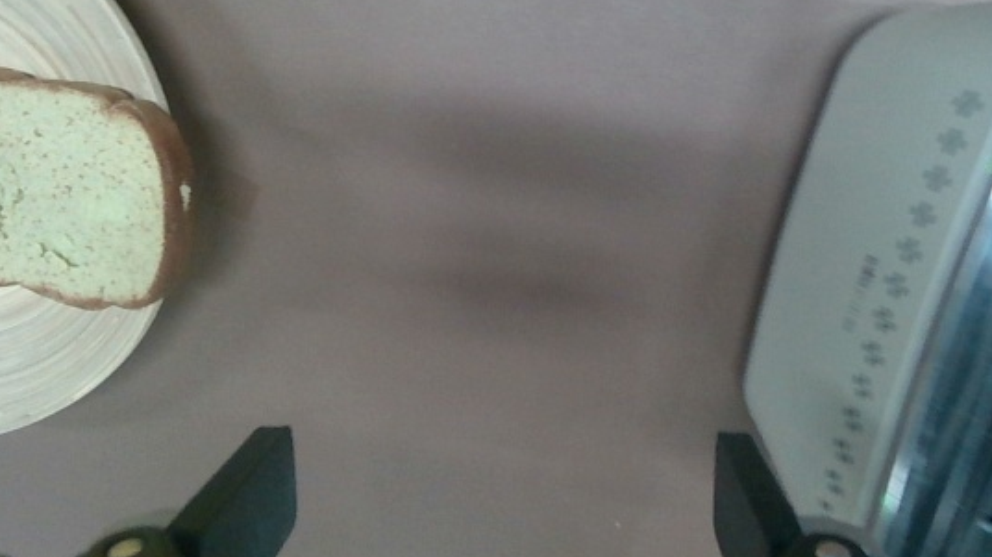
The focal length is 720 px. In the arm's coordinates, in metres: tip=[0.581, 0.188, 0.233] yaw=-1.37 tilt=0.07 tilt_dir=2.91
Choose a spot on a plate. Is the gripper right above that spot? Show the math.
Plate: at (28, 352)
Where the gripper would land: (548, 219)
Gap right in the picture: about -0.291 m
Gap up in the picture: about -0.070 m
Picture right, in the arm's axes = (cos(yaw), sin(yaw)) = (cos(-1.37), sin(-1.37)) = (0.199, -0.980)
Picture up, in the arm's axes = (-sin(yaw), cos(yaw)) = (0.980, 0.199)
Move = gap right * picture right + gap up * picture up = -0.291 * (0.199, -0.980) + (-0.070) * (0.980, 0.199) = (-0.127, 0.271) m
New position = tip + move = (0.581, 0.188) + (-0.127, 0.271) = (0.454, 0.459) m
Length of the move = sqrt((-0.127)^2 + 0.271^2) = 0.299 m
Lined up (within 0.02 m)? 0.299 >= 0.02, so no
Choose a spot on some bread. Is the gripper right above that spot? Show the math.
Bread: at (67, 185)
Where the gripper would land: (548, 219)
Gap right in the picture: about -0.234 m
Gap up in the picture: about 0.029 m
Picture right, in the arm's axes = (cos(yaw), sin(yaw)) = (cos(-1.37), sin(-1.37)) = (0.199, -0.980)
Picture up, in the arm's axes = (-sin(yaw), cos(yaw)) = (0.980, 0.199)
Move = gap right * picture right + gap up * picture up = -0.234 * (0.199, -0.980) + 0.029 * (0.980, 0.199) = (-0.018, 0.235) m
New position = tip + move = (0.581, 0.188) + (-0.018, 0.235) = (0.563, 0.423) m
Length of the move = sqrt((-0.018)^2 + 0.235^2) = 0.236 m
Lined up (within 0.02 m)? 0.236 >= 0.02, so no
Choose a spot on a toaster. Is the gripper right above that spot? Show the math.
Toaster: at (909, 295)
Where the gripper would land: (548, 219)
Gap right in the picture: about 0.125 m
Gap up in the picture: about 0.009 m, after correcting for the viewing angle (in raw pixels, the point is below the landing spot)
Picture right, in the arm's axes = (cos(yaw), sin(yaw)) = (cos(-1.37), sin(-1.37)) = (0.199, -0.980)
Picture up, in the arm's axes = (-sin(yaw), cos(yaw)) = (0.980, 0.199)
Move = gap right * picture right + gap up * picture up = 0.125 * (0.199, -0.980) + 0.009 * (0.980, 0.199) = (0.034, -0.121) m
New position = tip + move = (0.581, 0.188) + (0.034, -0.121) = (0.615, 0.067) m
Length of the move = sqrt(0.034^2 + (-0.121)^2) = 0.126 m
Lined up (within 0.02 m)? 0.126 >= 0.02, so no
